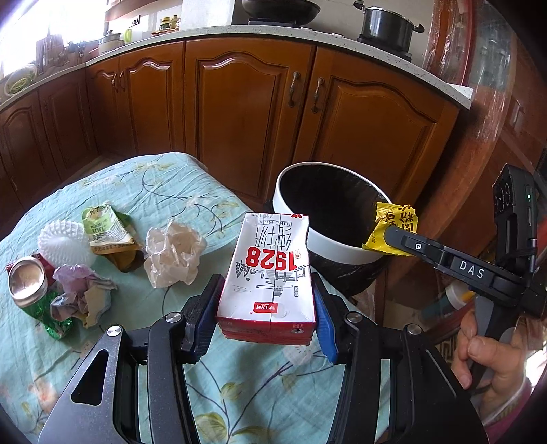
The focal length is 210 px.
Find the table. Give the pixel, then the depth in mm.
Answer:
(132, 310), 167 mm

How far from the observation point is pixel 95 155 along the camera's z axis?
1.092 m

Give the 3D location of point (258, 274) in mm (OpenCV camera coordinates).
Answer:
(-2, 26, 109)

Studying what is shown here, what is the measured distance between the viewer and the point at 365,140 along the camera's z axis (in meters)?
0.532

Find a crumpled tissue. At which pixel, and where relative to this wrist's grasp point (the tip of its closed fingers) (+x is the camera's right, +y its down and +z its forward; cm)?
(174, 253), offset (-7.9, -0.9, 4.6)

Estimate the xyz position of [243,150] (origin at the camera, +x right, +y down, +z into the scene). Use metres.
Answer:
(-0.070, -0.265, 0.722)

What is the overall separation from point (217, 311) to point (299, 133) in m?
0.620

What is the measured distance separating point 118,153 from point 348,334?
4.655 feet

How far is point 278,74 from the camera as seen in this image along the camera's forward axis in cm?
49.9

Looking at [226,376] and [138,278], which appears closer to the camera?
[226,376]

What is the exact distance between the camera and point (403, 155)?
505 mm

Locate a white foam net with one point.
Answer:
(62,239)

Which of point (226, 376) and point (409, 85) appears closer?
point (226, 376)

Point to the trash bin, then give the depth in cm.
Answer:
[342,253], 22.9 cm

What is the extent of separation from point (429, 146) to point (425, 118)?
85 mm

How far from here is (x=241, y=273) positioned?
0.109 metres

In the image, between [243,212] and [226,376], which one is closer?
[226,376]

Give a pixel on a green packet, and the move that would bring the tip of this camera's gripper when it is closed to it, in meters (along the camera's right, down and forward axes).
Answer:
(106, 229), offset (-0.181, -0.029, 0.064)

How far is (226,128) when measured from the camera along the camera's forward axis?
68.7 centimetres

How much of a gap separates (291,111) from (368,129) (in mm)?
234

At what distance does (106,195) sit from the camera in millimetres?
274

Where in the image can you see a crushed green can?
(31,290)

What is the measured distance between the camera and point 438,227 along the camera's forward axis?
48.8 centimetres
